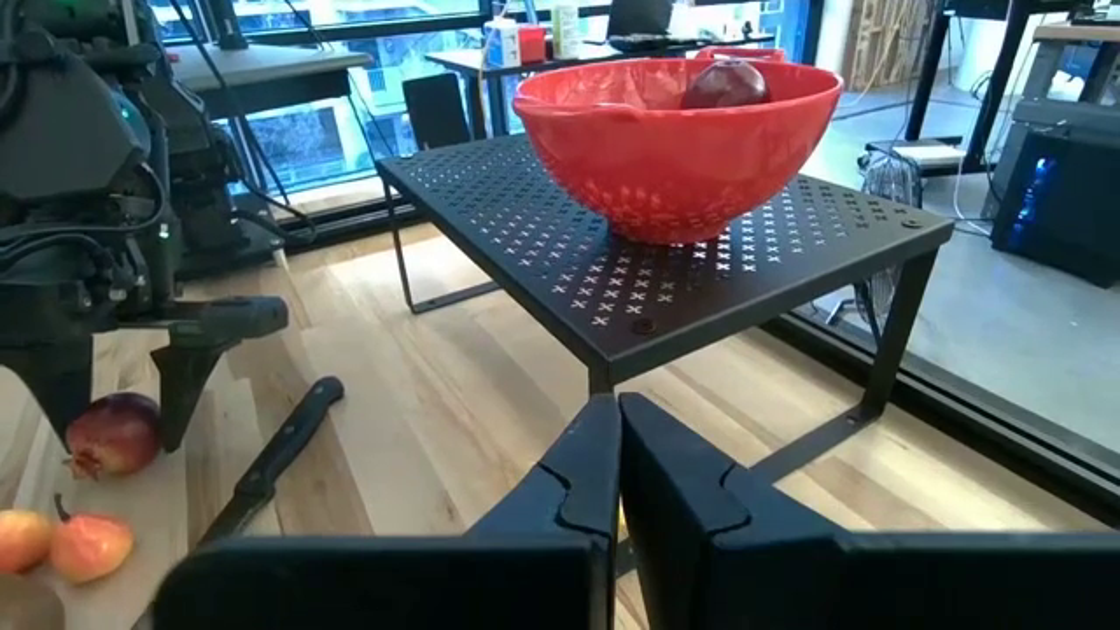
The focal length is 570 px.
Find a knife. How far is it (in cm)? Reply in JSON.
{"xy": [254, 490], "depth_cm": 32.2}
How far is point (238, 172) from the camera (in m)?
0.578
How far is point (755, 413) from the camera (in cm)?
37.4
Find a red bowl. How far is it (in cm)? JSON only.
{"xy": [671, 167], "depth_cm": 22.3}
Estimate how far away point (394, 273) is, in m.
0.575
